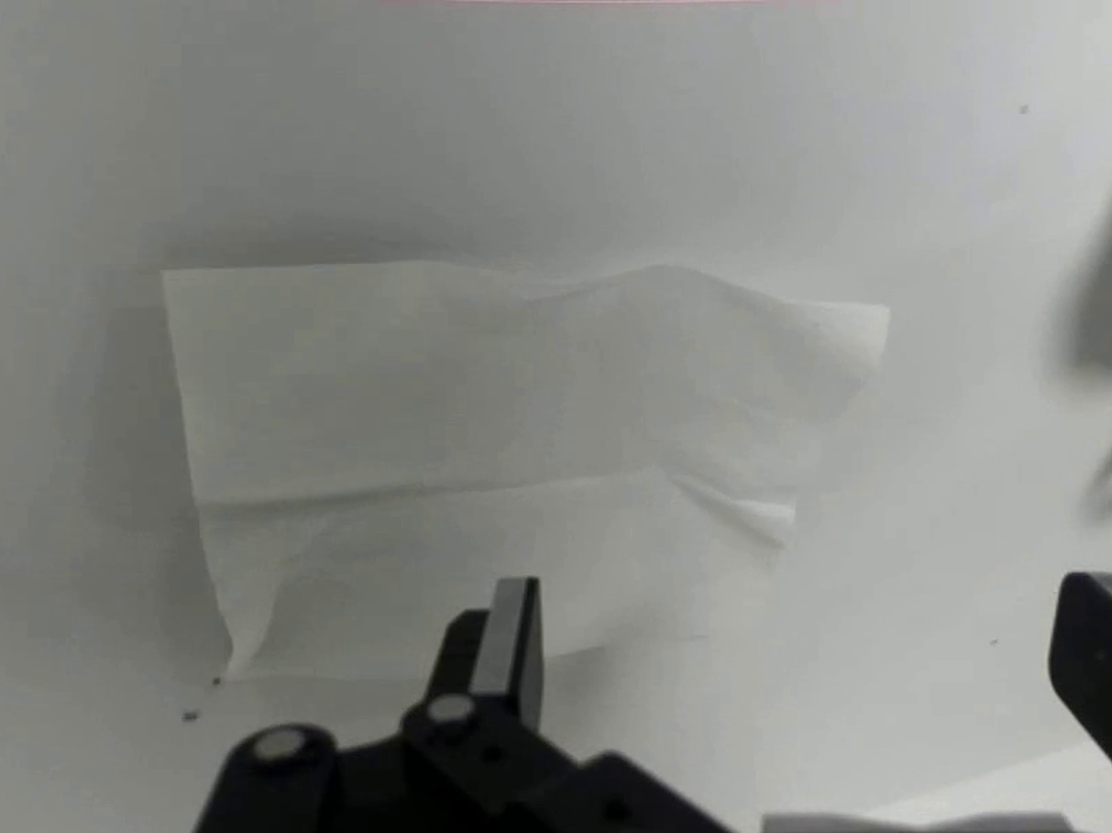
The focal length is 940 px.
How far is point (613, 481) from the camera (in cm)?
32.2
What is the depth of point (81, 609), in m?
0.277
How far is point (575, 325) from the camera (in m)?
0.272
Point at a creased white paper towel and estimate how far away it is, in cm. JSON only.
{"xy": [472, 428], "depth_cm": 28.3}
